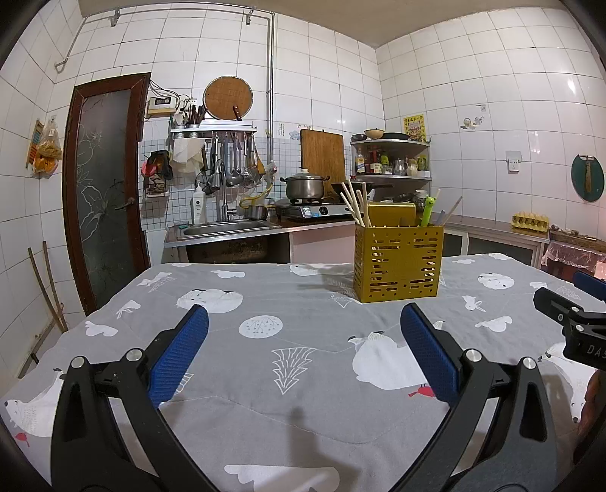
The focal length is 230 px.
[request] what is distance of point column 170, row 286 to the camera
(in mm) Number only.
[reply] 422
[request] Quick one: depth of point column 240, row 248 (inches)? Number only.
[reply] 45.1
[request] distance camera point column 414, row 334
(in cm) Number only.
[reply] 9.1
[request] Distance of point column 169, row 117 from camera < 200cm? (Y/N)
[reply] Y
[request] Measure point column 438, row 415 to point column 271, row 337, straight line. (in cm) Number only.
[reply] 22.3
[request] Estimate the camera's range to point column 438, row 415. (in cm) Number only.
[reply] 13.7
